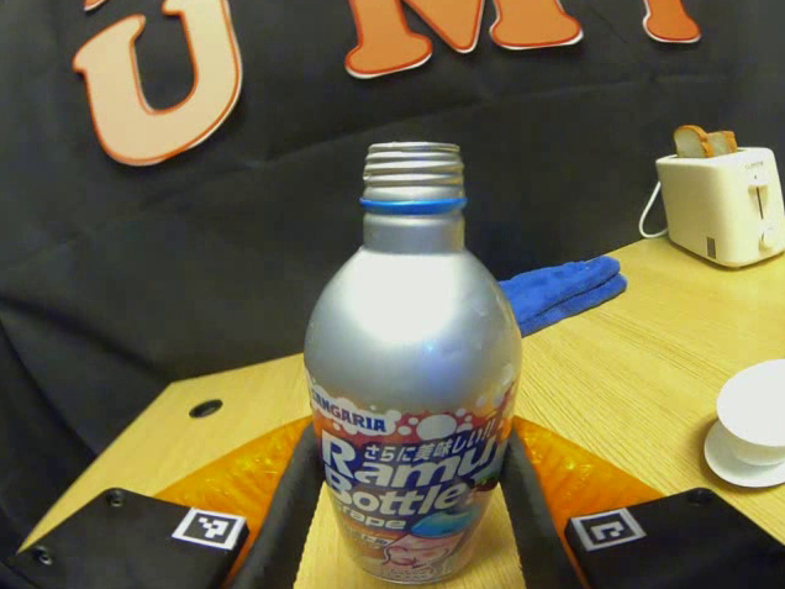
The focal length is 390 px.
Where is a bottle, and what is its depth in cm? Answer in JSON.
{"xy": [410, 341], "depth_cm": 8.8}
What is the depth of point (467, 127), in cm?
48.3
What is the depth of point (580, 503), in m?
0.076
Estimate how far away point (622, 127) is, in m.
0.519
